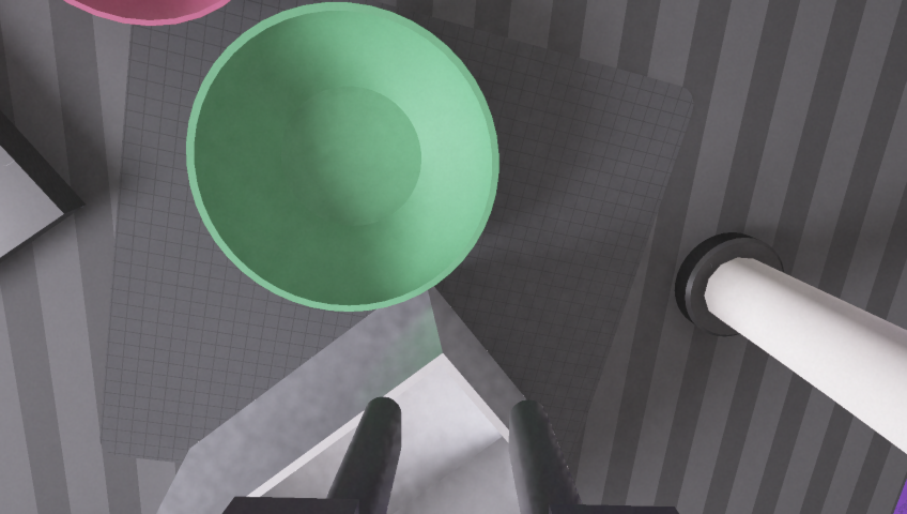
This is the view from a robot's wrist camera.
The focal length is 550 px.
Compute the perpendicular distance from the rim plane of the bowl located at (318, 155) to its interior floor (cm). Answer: 5.6
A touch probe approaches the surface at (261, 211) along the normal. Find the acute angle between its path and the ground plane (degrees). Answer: 45
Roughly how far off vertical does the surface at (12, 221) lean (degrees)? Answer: 90
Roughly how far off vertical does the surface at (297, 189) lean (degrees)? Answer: 88
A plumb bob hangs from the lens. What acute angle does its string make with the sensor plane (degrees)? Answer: 71
